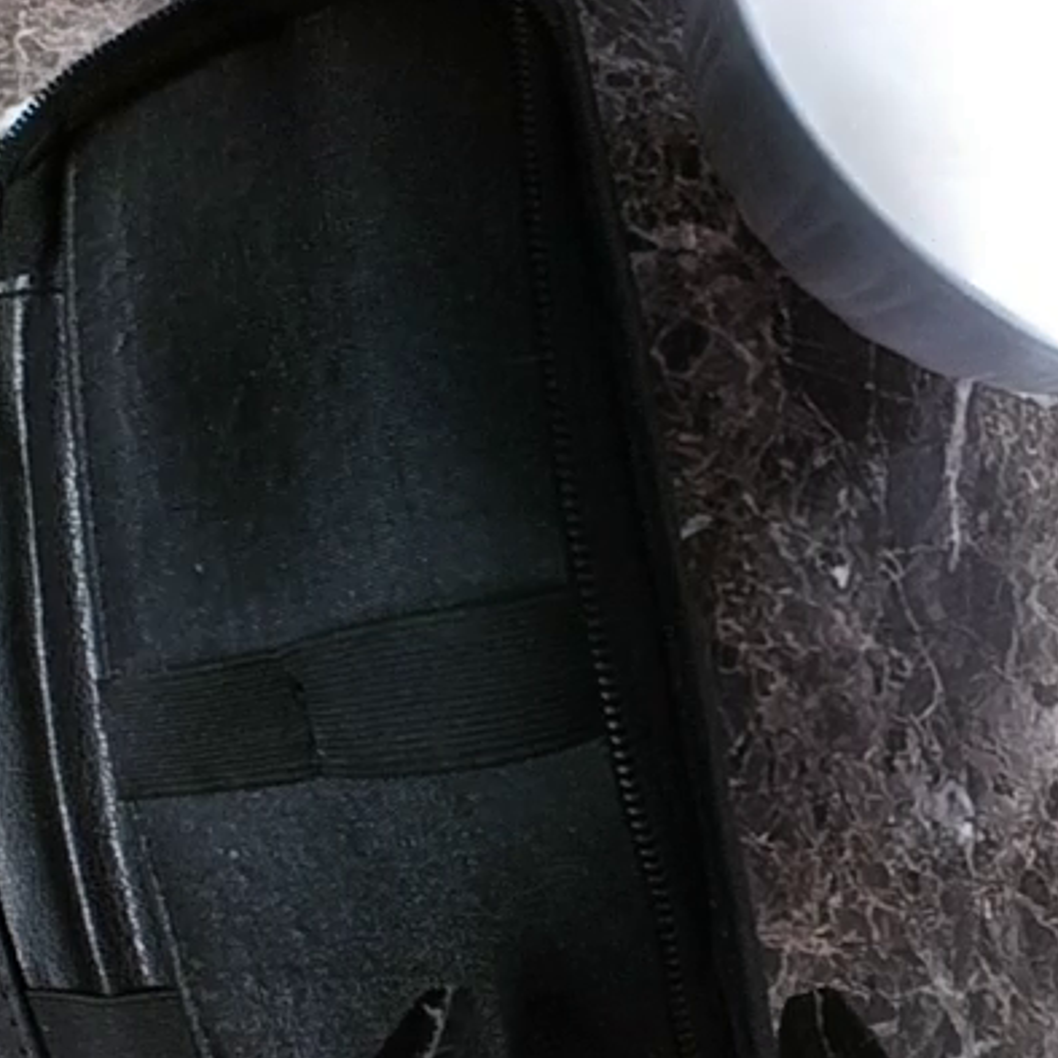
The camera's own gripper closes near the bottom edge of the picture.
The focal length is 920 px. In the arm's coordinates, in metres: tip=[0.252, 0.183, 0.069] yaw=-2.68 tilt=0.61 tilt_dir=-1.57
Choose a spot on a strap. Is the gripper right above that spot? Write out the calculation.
Strap: at (476, 686)
Where the gripper would land: (590, 979)
Offset right in the image ≈ -0.013 m
Offset up in the image ≈ 0.039 m
Image right, in the arm's axes = (cos(yaw), sin(yaw)) = (cos(-2.68), sin(-2.68)) = (-0.895, -0.445)
Image up, in the arm's axes = (-sin(yaw), cos(yaw)) = (0.445, -0.895)
Move = offset right × image right + offset up × image up = -0.013 × (-0.895, -0.445) + 0.039 × (0.445, -0.895) = (0.029, -0.029) m
New position = tip + move = (0.252, 0.183) + (0.029, -0.029) = (0.281, 0.154) m
Distance to move = √(0.029² + (-0.029)²) = 0.041 m
Lined up (within 0.02 m)? 0.041 ≥ 0.02, so no
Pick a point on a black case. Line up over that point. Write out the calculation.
Black case: at (304, 804)
Where the gripper would land: (590, 979)
Offset right in the image ≈ -0.037 m
Offset up in the image ≈ 0.020 m
Image right, in the arm's axes = (cos(yaw), sin(yaw)) = (cos(-2.68), sin(-2.68)) = (-0.895, -0.445)
Image up, in the arm's axes = (-sin(yaw), cos(yaw)) = (0.445, -0.895)
Move = offset right × image right + offset up × image up = -0.037 × (-0.895, -0.445) + 0.020 × (0.445, -0.895) = (0.042, -0.001) m
New position = tip + move = (0.252, 0.183) + (0.042, -0.001) = (0.294, 0.182) m
Distance to move = √(0.042² + (-0.001)²) = 0.042 m
Lined up already (within 0.02 m)? 0.042 ≥ 0.02, so no
